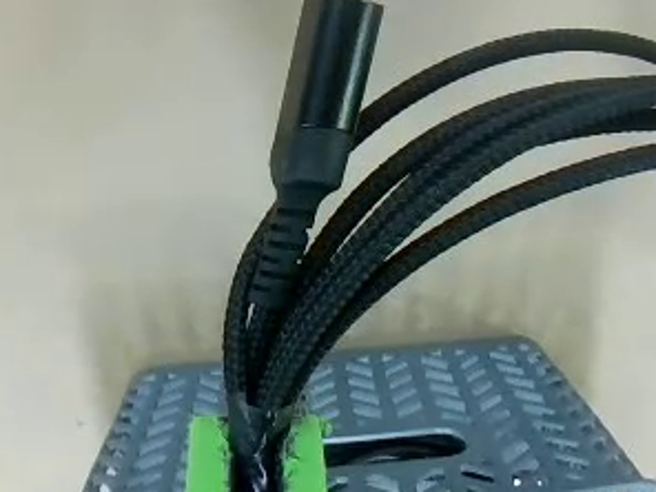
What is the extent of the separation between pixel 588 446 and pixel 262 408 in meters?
0.18

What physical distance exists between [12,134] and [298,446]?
236 millimetres

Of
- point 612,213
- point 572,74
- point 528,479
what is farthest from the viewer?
point 612,213

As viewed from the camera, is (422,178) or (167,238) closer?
(422,178)

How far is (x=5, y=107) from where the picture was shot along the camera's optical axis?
312 millimetres

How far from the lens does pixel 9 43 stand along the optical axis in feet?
0.99

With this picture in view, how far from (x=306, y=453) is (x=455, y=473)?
0.15 m

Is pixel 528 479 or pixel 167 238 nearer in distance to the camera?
pixel 528 479

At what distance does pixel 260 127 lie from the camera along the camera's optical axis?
324 millimetres

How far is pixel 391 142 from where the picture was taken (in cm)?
33.0

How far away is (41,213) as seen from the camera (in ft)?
1.09

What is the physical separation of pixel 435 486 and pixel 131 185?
0.17 meters

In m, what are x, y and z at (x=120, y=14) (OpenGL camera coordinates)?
(-0.082, 0.093, -0.303)

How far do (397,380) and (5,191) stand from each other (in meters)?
0.19

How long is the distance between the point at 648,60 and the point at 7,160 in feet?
0.90

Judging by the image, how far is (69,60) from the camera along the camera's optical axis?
1.010 ft

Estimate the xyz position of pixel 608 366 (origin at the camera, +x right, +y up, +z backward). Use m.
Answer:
(0.140, -0.059, -0.379)

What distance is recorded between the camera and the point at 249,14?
307mm

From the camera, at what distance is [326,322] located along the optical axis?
137mm

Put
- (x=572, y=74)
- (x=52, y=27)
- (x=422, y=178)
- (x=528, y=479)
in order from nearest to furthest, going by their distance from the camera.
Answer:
1. (x=422, y=178)
2. (x=528, y=479)
3. (x=52, y=27)
4. (x=572, y=74)

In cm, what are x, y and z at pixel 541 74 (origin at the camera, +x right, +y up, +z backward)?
(9.0, 7.2, -32.4)

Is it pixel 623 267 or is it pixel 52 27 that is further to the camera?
pixel 623 267

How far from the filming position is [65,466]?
0.38 meters
